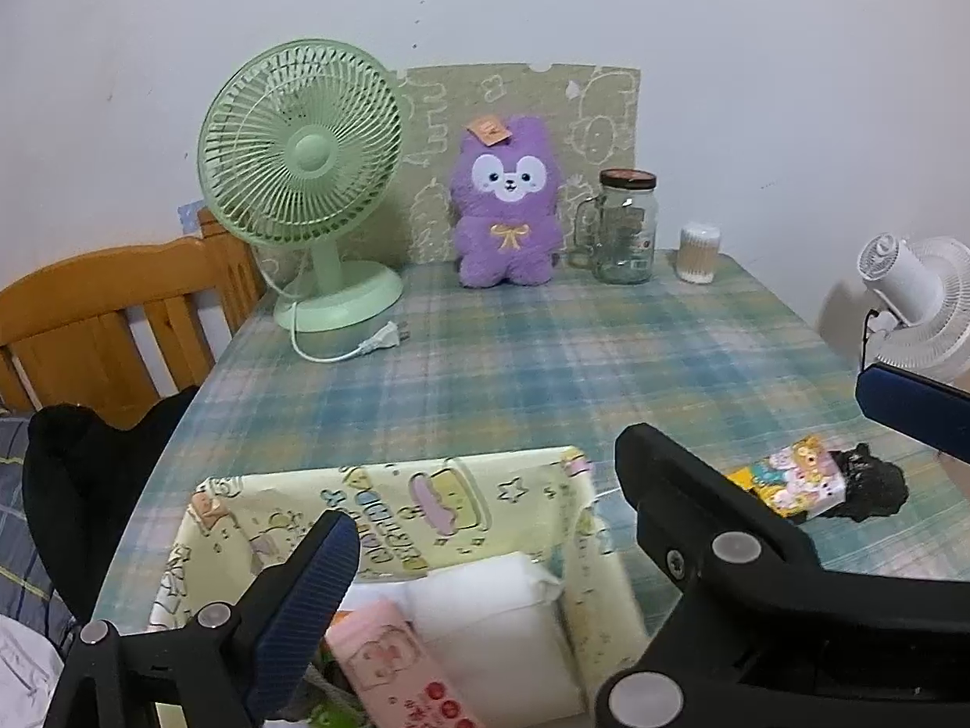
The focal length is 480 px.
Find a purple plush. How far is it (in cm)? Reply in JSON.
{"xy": [504, 203], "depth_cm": 54.7}
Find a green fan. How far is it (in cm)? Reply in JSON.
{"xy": [305, 181], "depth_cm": 38.2}
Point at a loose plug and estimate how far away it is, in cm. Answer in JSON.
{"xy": [382, 338], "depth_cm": 47.3}
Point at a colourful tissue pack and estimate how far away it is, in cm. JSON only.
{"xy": [789, 479], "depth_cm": 27.9}
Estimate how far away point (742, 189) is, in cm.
66.9
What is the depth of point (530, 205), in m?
0.555
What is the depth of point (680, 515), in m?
0.079
